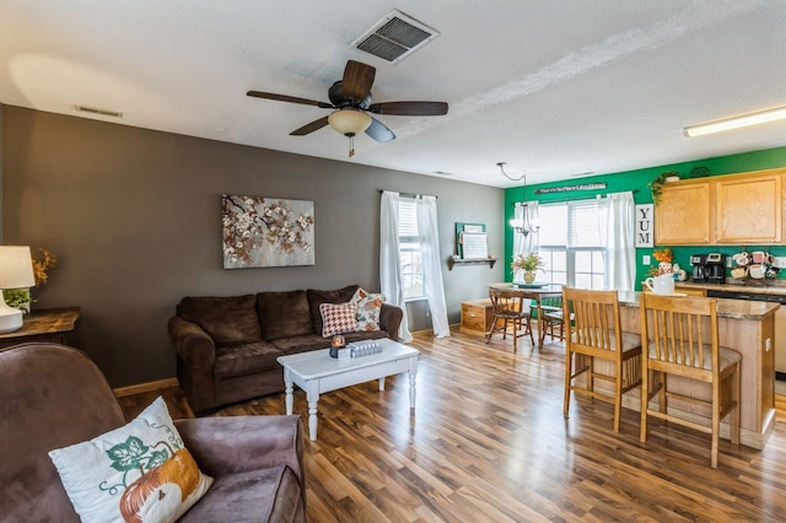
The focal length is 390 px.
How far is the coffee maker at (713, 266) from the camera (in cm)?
479.3
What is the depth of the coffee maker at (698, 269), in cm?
496.9
